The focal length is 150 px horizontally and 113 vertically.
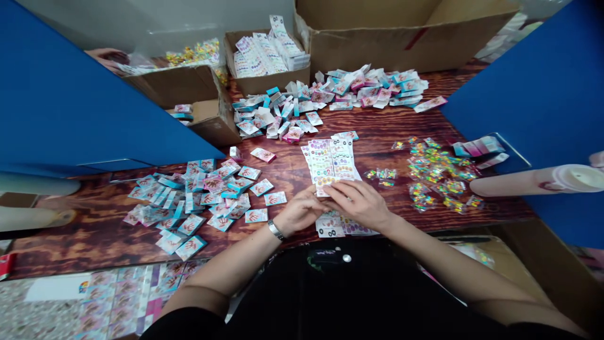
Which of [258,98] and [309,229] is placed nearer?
[309,229]

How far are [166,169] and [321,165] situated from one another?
0.52m

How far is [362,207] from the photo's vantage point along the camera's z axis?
10.20 inches

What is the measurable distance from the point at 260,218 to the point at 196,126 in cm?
37.0

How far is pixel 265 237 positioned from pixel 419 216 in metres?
0.41

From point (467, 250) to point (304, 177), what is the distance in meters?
0.60

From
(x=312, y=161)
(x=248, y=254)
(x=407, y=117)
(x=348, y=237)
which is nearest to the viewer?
(x=248, y=254)

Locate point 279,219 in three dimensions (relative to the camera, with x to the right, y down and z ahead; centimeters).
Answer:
(-3.4, 12.6, 27.8)

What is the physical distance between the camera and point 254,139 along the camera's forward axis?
0.53 meters

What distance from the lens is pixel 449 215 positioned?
0.41 metres

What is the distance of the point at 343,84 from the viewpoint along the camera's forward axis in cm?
53.0

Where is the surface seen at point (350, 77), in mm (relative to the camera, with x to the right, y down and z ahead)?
(189, -436, 522)

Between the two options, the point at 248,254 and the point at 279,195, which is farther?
the point at 279,195

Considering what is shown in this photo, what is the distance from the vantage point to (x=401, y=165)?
470 millimetres

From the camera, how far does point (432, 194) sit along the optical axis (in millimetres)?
432

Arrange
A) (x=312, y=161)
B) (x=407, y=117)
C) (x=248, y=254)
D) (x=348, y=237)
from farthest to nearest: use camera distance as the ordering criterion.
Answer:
1. (x=407, y=117)
2. (x=312, y=161)
3. (x=348, y=237)
4. (x=248, y=254)

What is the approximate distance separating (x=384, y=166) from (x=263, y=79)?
566 millimetres

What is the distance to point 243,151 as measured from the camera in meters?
0.51

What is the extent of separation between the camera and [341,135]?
0.51m

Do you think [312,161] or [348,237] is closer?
[348,237]

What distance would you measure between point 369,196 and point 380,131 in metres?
0.39

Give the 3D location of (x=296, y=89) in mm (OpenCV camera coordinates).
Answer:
(-5, -375, 517)

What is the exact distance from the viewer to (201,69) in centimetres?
48.2
